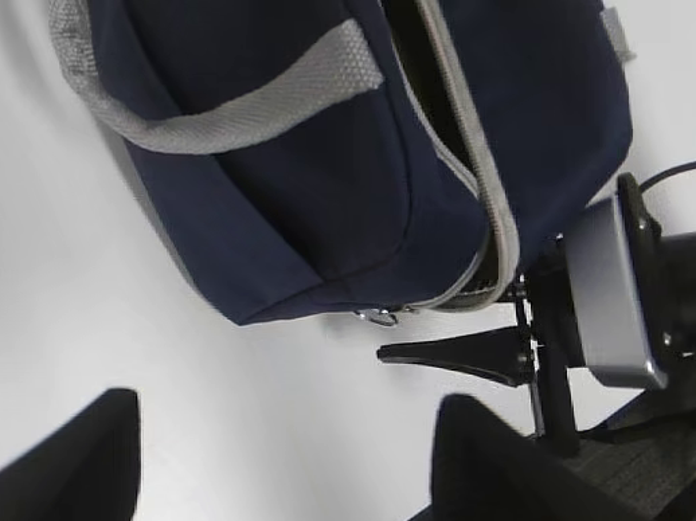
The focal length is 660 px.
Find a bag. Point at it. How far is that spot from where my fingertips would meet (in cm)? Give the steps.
Where the fingertips would meet: at (295, 474), depth ≈ 12.0 cm
Bag: at (341, 155), depth ≈ 21.9 cm
Forward = object depth − fingertip depth = 21.9 − 12.0 = 9.9 cm
Right of the fingertips ≈ 1.7 cm
Down from the fingertips ≈ -8.0 cm
Straight-line distance = √(forward² + right² + down²) = √(9.9² + 1.7² + (-8.0)²) = 12.8 cm
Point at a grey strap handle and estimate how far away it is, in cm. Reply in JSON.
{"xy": [335, 70], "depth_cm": 19.6}
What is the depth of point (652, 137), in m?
0.515
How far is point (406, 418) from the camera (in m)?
0.432
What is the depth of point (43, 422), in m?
0.364
